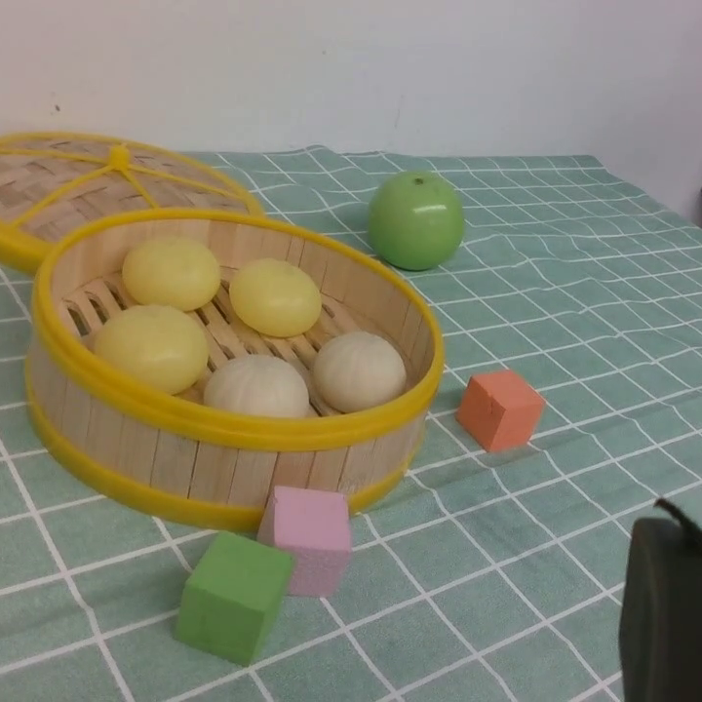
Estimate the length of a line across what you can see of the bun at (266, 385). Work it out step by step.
Actual size ≈ 4.9 cm
Edge pixels: (208, 380), (307, 389)
Size in the image = √((307 - 208)² + (389 - 380)²) = 99 px
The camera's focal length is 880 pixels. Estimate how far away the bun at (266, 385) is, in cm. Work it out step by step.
Distance from the camera = focal length × actual size / size in the image = 880 × 4.9 / 99 = 43.6 cm
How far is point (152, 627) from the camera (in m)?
0.363
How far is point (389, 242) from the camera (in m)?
0.694
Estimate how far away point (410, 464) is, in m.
0.500
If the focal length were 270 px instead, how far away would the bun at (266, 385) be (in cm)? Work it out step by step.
Distance from the camera = focal length × actual size / size in the image = 270 × 4.9 / 99 = 13.4 cm
